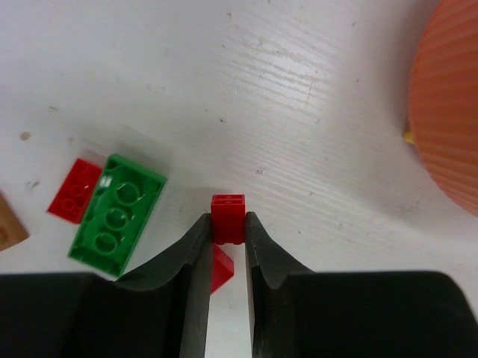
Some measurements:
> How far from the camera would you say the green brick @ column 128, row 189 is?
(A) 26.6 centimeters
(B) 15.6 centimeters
(B) 15.6 centimeters
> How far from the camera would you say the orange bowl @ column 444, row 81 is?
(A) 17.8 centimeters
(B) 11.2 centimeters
(B) 11.2 centimeters
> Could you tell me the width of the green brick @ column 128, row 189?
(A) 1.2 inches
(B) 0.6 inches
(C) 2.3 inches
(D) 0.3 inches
(A) 1.2 inches
